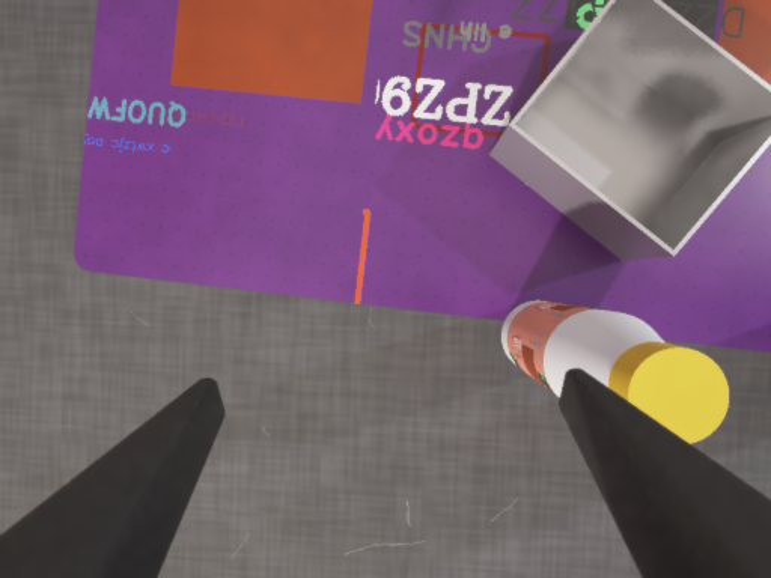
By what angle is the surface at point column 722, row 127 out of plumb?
0 deg.

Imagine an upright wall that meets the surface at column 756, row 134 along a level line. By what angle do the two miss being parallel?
1 deg.

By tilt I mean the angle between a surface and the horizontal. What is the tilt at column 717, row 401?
0 deg.

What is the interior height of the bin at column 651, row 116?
1.9 in.

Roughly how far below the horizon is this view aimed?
87 deg.

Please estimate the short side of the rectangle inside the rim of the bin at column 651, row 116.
3.5 in.

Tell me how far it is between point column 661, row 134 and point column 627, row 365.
7.7 in.

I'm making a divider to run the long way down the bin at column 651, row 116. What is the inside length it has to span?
4.0 in.

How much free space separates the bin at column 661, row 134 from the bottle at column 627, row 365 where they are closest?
1.8 in.

